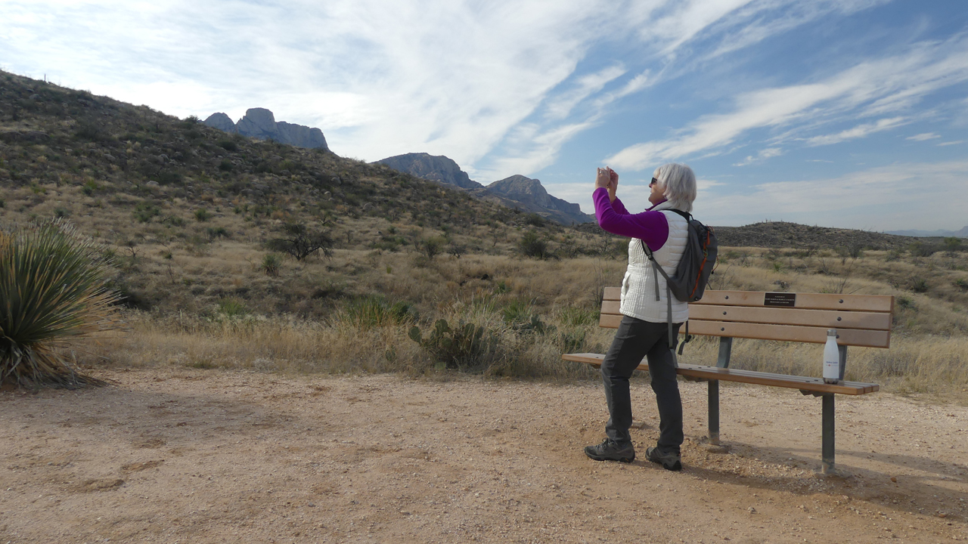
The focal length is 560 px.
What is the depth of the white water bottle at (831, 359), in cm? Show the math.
Edge pixels: (832, 328), (830, 383)
Physical span: about 33.5 cm
Span in the image = sqrt((832 - 830)^2 + (383 - 328)^2) = 55 px
Distance from the camera = focal length * physical span / span in the image = 560 * 33.5 / 55 = 341.1 cm
